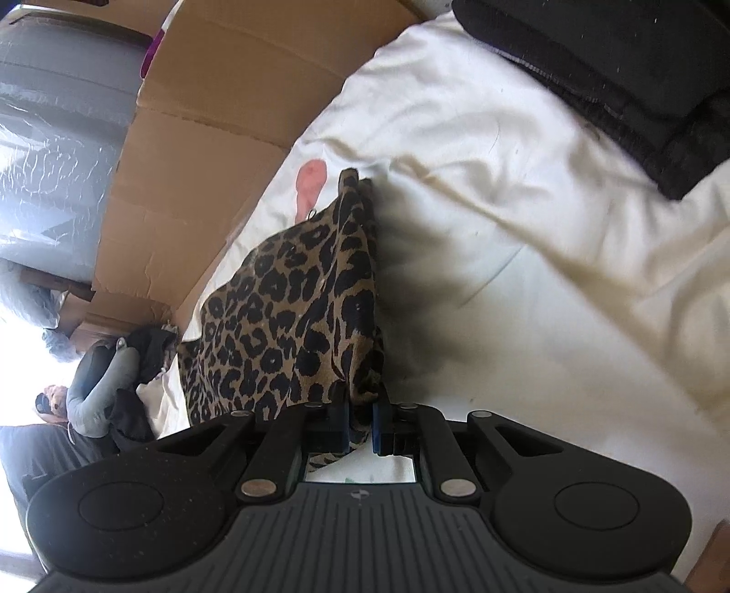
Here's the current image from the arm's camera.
Query: depth of the point at (223, 163)
I need it in centimeters. Leave out the unit.
Result: 38.4
Query: Tell me how far it is between the point at (142, 154) and the point at (223, 163). I need it in centimeters. Leave out the unit.
Result: 11.6
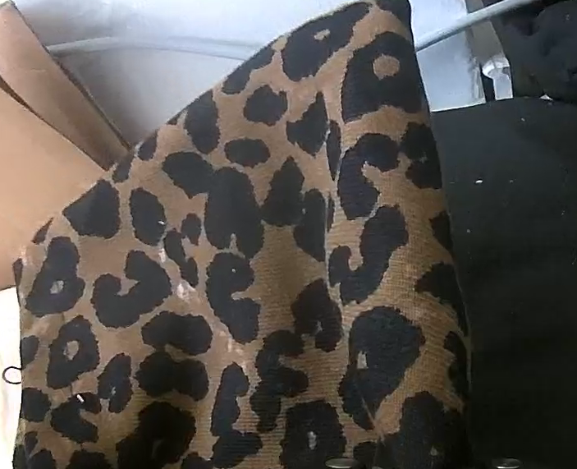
Query: depth of the point at (225, 34)
I need it in centimeters. Leave out the unit.
Result: 28.5
Query: Tell me how far it is between the point at (194, 52) and the point at (134, 5). I need it in centimeters. Leave out the unit.
Result: 4.0
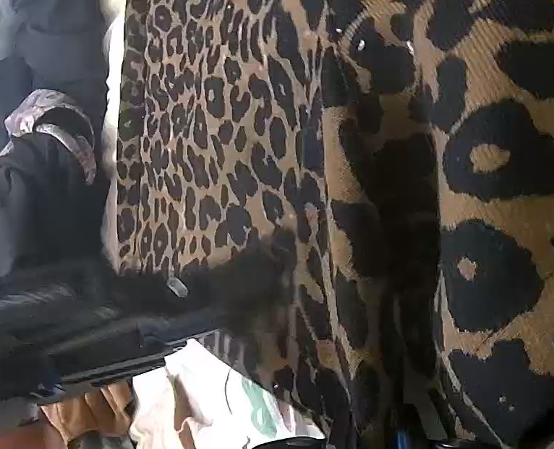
Query: depth of the point at (505, 310)
I need it in centimeters. Leave out the unit.
Result: 9.8
Query: Tell me how far it is between the point at (505, 310) and the point at (121, 249). I need it in centimeters. Leave out the unit.
Result: 39.8
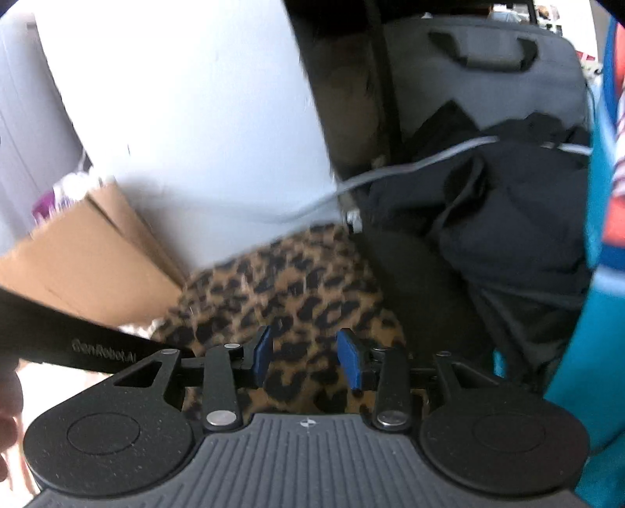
Query: depth of the point at (160, 98)
I need it in centimeters. Leave out the unit.
Result: 20.1
Query: Tell me how far it is between the point at (160, 98) and the point at (245, 84). I need it in centimeters. Leave out the unit.
Result: 8.1
